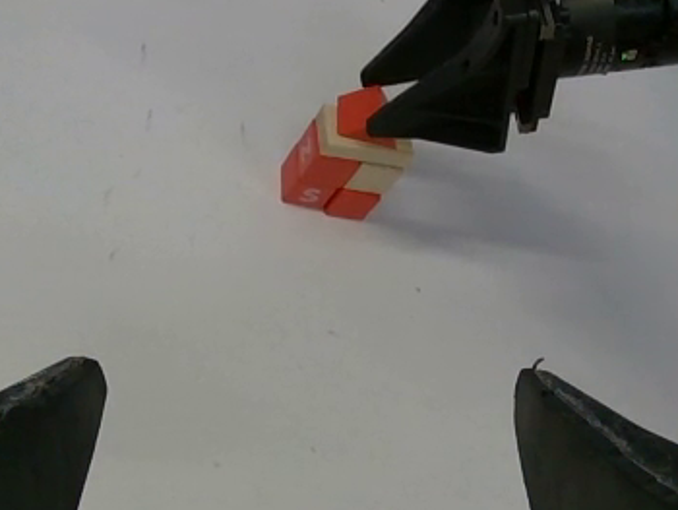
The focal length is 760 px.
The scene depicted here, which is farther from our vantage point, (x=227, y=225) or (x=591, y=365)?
(x=591, y=365)

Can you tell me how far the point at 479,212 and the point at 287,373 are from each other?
215 millimetres

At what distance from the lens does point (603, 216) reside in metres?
0.643

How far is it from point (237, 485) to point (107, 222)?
17.2cm

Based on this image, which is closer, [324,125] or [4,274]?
[4,274]

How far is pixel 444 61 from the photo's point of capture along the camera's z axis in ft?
1.479

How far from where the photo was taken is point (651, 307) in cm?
61.8

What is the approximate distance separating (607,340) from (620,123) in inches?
9.37

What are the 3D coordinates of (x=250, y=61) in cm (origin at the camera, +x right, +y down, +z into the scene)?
(-6.4, -13.9, 55.7)

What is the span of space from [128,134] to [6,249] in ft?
0.363

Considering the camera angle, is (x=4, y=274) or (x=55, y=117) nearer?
(x=4, y=274)

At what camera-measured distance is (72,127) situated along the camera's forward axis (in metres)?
0.471

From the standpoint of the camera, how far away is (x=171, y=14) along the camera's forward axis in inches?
21.49

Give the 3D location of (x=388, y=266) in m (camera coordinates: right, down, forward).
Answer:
(0.034, 0.008, 0.524)

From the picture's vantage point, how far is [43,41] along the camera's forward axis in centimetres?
49.1

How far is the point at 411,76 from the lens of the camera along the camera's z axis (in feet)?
1.511

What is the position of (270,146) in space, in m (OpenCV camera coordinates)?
(-0.047, -0.074, 0.529)

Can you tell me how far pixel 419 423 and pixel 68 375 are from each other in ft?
1.206

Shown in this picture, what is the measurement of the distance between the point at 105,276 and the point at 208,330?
0.066 metres

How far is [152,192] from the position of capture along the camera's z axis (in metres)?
0.474

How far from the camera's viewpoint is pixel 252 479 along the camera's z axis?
0.417 metres

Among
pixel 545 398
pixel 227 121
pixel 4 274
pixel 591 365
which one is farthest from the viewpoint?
pixel 591 365

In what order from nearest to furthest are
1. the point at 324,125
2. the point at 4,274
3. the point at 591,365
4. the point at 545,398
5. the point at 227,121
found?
the point at 545,398
the point at 4,274
the point at 324,125
the point at 227,121
the point at 591,365
